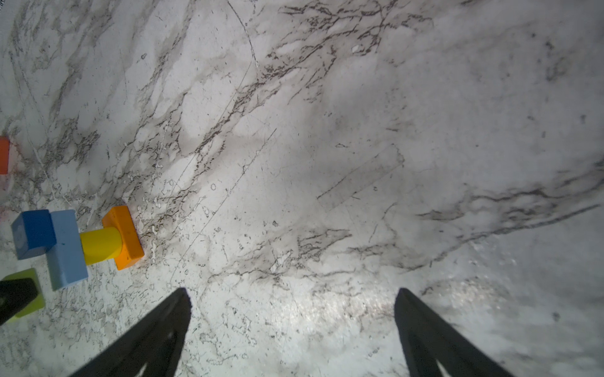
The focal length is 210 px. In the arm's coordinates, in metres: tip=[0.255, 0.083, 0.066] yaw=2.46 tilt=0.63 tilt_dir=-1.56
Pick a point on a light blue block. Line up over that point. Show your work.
Light blue block: pixel (68, 270)
Where the gripper would land: (325, 259)
Gap right in the image ≈ -0.205 m
Gap up in the image ≈ -0.020 m
Image right, in the arm's axes = (cos(yaw), sin(yaw)) = (cos(2.46), sin(2.46)) = (-0.777, 0.630)
Image up, in the arm's axes = (-sin(yaw), cos(yaw)) = (-0.630, -0.777)
Move = gap right × image right + gap up × image up = -0.205 × (-0.777, 0.630) + (-0.020) × (-0.630, -0.777) = (0.172, -0.114) m
Target = tip + move = (0.255, 0.083) + (0.172, -0.114) = (0.427, -0.031) m
Distance to move = √(0.172² + (-0.114)²) = 0.206 m
Lined up before the move (within 0.02 m)? 0.206 ≥ 0.02, so no
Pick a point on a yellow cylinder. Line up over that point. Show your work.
Yellow cylinder: pixel (101, 242)
Where the gripper would land: (325, 259)
Gap right in the image ≈ -0.212 m
Gap up in the image ≈ -0.005 m (measured parallel to the ground, though from here the point appears above the landing spot)
Image right, in the arm's axes = (cos(yaw), sin(yaw)) = (cos(2.46), sin(2.46)) = (-0.777, 0.630)
Image up, in the arm's axes = (-sin(yaw), cos(yaw)) = (-0.630, -0.777)
Move = gap right × image right + gap up × image up = -0.212 × (-0.777, 0.630) + (-0.005) × (-0.630, -0.777) = (0.168, -0.130) m
Target = tip + move = (0.255, 0.083) + (0.168, -0.130) = (0.423, -0.047) m
Distance to move = √(0.168² + (-0.130)²) = 0.212 m
Lined up before the move (within 0.02 m)? 0.212 ≥ 0.02, so no
